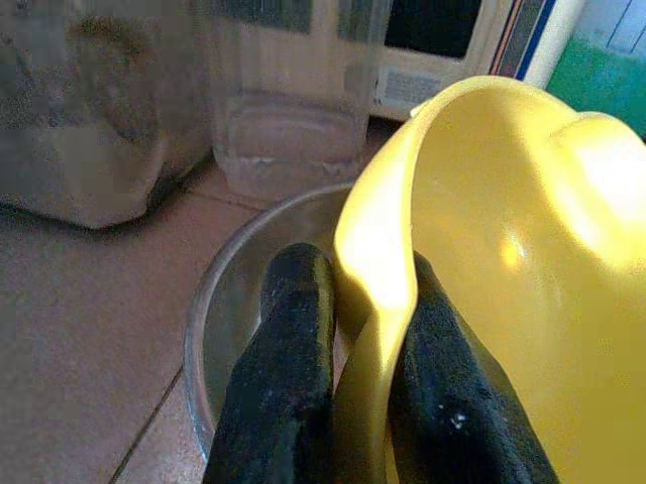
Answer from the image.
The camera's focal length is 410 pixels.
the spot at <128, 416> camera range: 13.7 centimeters.
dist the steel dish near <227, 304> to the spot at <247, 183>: 8.5 centimeters.
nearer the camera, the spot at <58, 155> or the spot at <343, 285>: The spot at <343, 285>.
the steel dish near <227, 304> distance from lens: 15.7 centimeters.
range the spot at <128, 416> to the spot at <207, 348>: 3.3 centimeters.
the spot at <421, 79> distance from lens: 22.8 centimeters.
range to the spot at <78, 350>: 15.3 centimeters.
